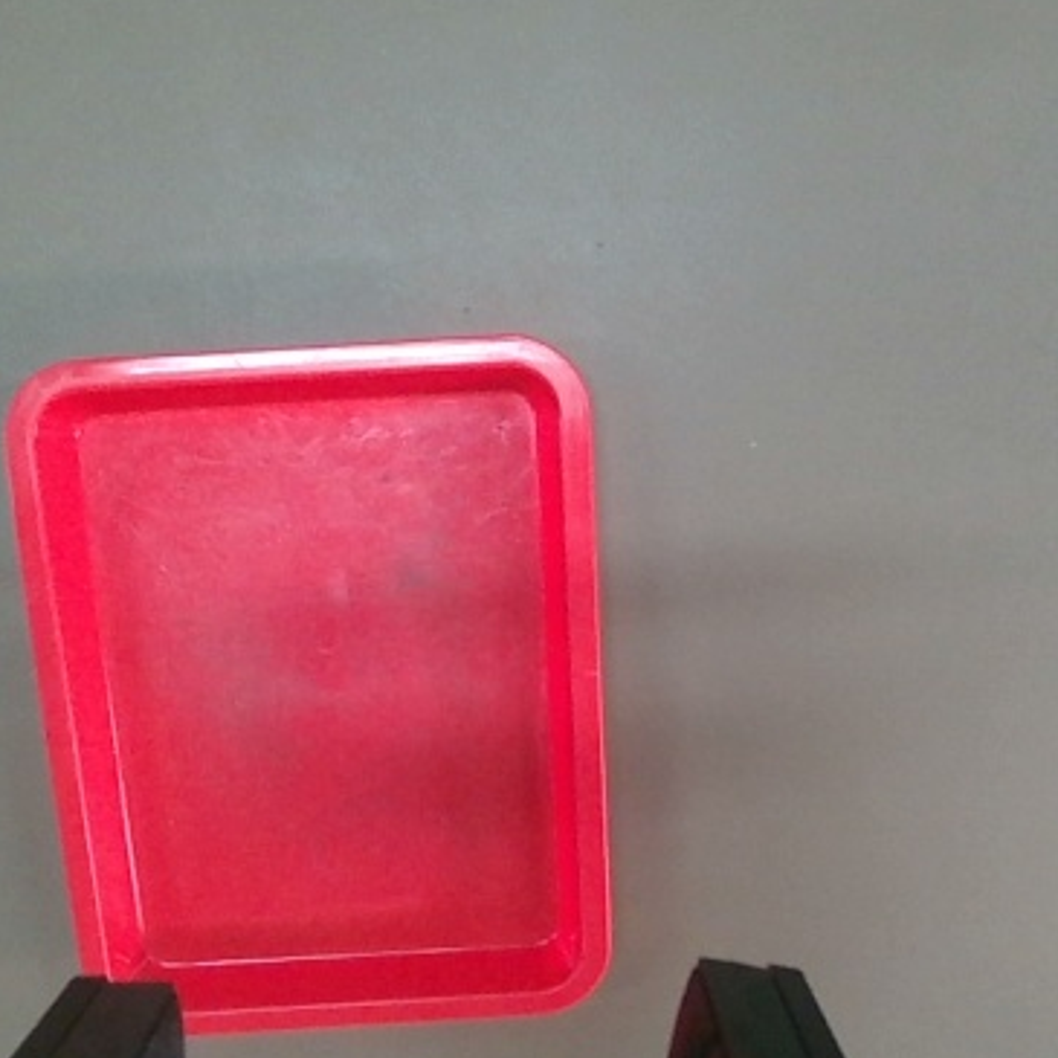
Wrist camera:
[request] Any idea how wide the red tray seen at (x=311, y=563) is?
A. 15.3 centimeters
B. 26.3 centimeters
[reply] B
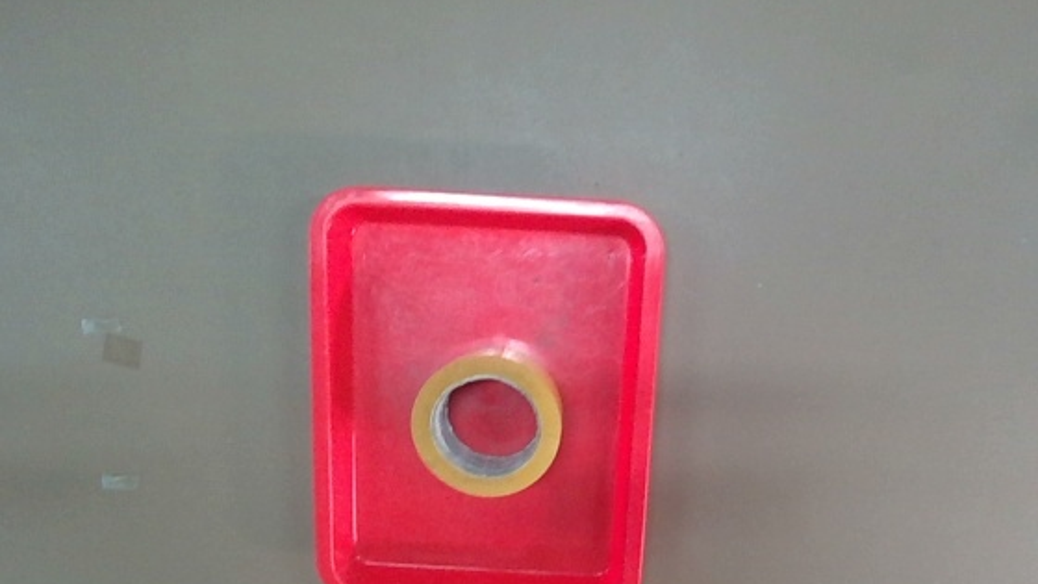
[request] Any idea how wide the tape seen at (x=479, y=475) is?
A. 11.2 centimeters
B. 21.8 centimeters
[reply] A
